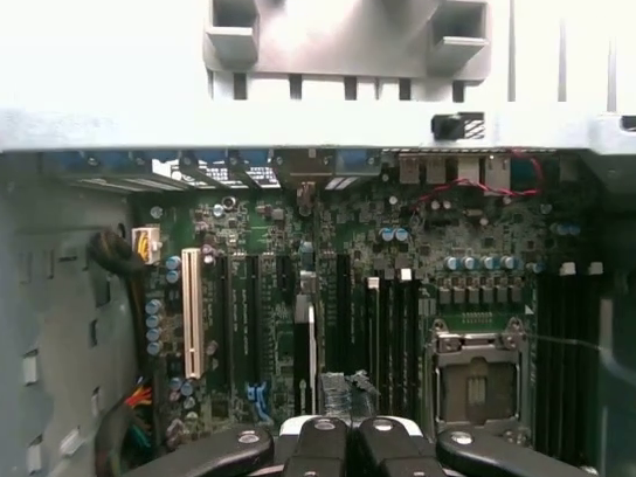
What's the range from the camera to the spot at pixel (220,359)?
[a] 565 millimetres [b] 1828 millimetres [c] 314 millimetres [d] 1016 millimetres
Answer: c
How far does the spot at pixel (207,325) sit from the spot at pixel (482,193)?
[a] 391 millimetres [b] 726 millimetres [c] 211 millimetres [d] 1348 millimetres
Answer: c
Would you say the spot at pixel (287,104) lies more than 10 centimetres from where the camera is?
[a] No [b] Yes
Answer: b
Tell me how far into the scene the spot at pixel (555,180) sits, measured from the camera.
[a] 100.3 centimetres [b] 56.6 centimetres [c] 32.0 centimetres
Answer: c
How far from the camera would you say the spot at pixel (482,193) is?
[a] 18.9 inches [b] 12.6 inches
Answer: b
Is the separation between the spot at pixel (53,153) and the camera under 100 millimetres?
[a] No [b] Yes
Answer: a
